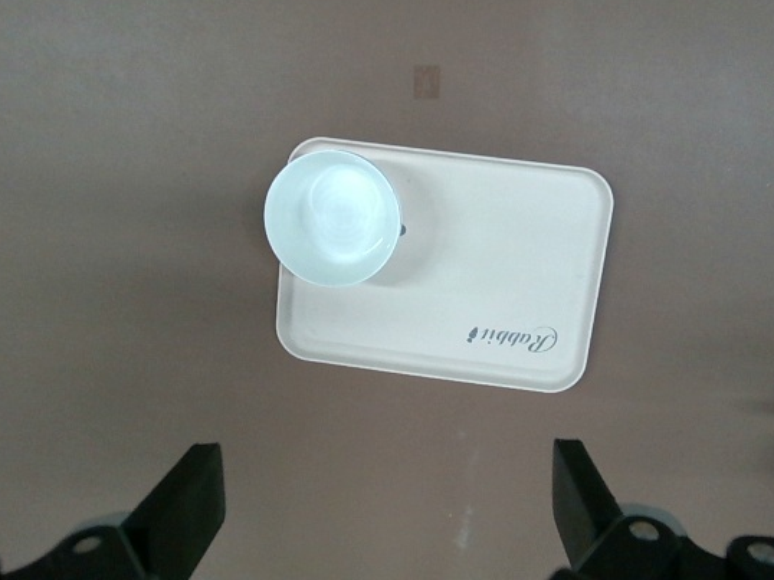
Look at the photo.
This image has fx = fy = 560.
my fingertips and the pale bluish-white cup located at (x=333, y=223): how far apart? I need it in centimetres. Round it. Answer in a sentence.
The distance from the fingertips to the pale bluish-white cup located at (x=333, y=223) is 38 centimetres.
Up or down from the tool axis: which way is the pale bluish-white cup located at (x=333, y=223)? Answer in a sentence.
For pointing at the pale bluish-white cup located at (x=333, y=223), the required vertical shift in the gripper's own frame is up.
